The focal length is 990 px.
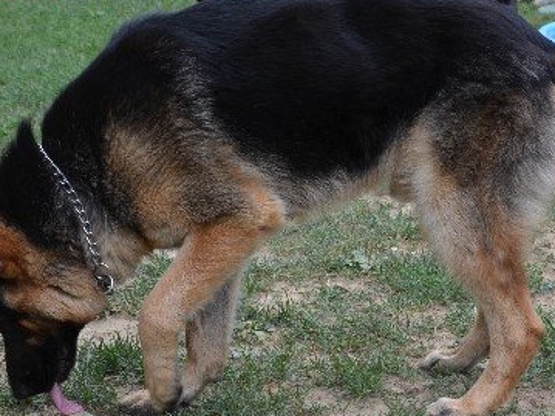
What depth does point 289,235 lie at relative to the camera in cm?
618

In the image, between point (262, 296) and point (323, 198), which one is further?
point (262, 296)

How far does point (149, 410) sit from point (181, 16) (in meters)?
1.66

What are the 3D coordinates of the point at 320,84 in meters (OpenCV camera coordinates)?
(0.17, -0.50, 3.97)

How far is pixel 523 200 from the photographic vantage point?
12.9ft

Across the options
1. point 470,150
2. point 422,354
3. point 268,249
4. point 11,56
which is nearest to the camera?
point 470,150

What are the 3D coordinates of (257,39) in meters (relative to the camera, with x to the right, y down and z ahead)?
(-0.08, -0.69, 4.06)

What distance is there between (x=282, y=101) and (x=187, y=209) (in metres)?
0.58

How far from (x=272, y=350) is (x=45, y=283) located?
4.25 feet

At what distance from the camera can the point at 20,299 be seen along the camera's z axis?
12.9 ft

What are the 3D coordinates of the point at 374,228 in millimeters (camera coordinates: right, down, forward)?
(611, 127, 6171)

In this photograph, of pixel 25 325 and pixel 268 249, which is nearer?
pixel 25 325

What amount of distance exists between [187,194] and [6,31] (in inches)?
395

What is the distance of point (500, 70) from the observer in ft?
12.8

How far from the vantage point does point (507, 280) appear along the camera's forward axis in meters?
3.98

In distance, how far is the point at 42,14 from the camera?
46.9 feet

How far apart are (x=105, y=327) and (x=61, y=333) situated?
3.85ft

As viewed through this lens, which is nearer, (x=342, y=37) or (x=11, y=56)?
(x=342, y=37)

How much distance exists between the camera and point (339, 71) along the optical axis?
3.97 metres

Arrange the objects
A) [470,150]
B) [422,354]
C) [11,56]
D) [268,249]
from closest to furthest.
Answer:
[470,150], [422,354], [268,249], [11,56]

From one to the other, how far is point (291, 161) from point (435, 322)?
1410mm

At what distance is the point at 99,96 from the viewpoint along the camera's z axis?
4.02 metres

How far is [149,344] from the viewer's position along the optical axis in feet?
12.9
